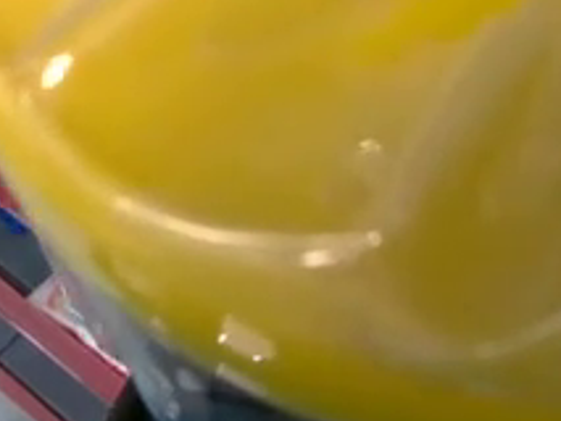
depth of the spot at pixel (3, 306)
768 mm.
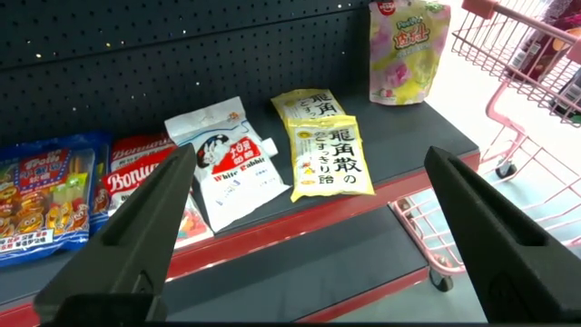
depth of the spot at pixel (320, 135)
534 mm.
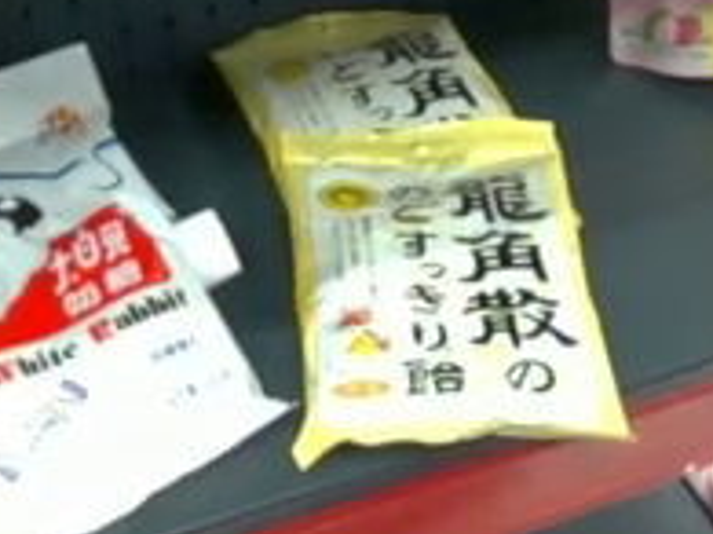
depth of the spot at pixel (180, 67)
637 mm.
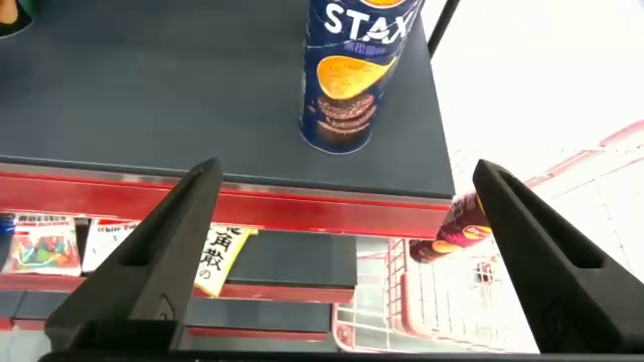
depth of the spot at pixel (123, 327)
61 mm.
